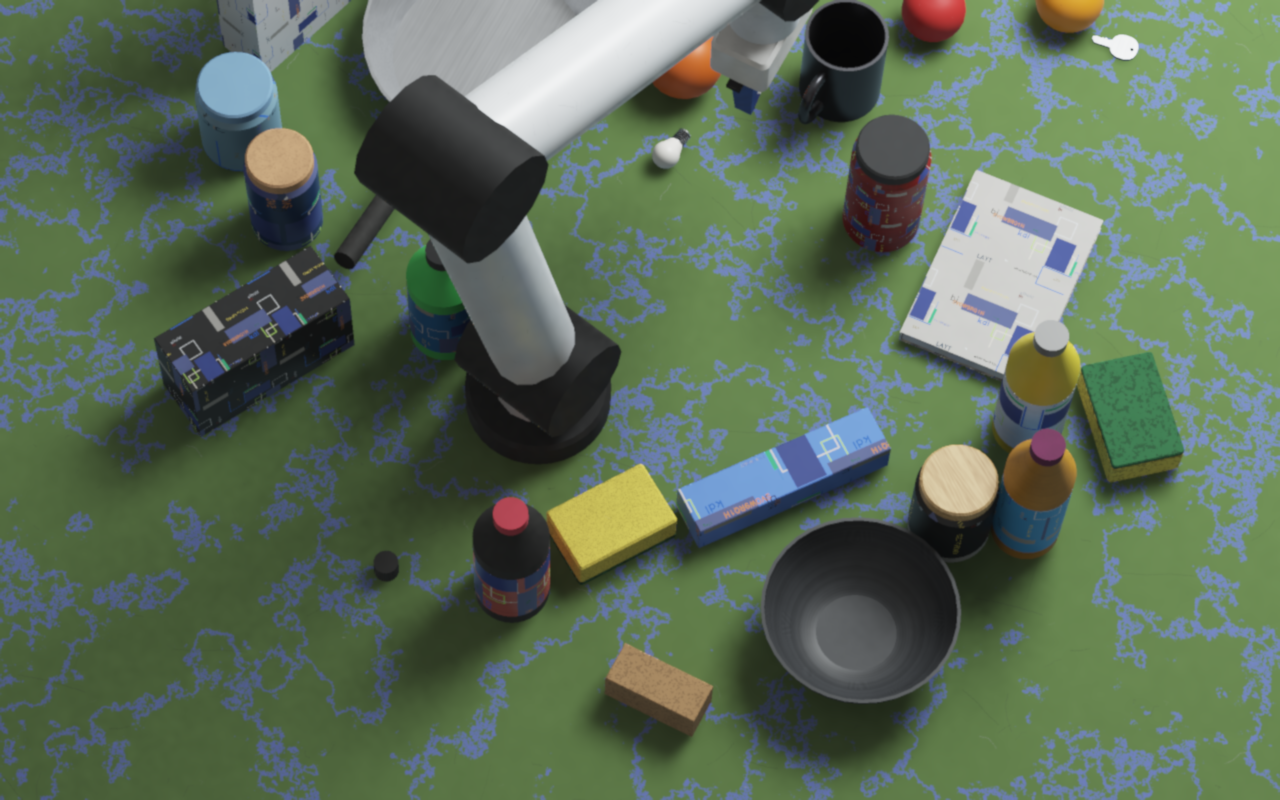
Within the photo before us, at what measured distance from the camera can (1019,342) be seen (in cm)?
333.4

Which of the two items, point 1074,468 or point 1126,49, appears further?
point 1126,49

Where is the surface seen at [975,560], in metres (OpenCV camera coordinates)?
(0.301, 0.144, 3.396)

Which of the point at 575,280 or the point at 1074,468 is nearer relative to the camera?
the point at 1074,468

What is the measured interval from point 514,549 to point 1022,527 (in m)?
0.456

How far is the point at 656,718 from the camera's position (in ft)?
10.895

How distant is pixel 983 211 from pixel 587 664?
58.1 cm

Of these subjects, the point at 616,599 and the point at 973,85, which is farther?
the point at 973,85

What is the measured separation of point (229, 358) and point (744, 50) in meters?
0.535

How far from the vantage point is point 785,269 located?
3.518 metres

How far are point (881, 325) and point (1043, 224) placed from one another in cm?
18.3

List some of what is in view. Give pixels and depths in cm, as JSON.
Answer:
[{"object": "cap", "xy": [386, 566], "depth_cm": 336.0}]

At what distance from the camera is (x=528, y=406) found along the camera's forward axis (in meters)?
3.336

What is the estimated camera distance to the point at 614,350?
3.354 meters

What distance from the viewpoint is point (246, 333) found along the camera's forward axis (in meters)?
3.371

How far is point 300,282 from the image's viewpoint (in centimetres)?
339.4

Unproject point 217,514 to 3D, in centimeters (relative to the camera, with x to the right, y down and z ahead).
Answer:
(-38.0, 10.3, 339.9)

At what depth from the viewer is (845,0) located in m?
3.533
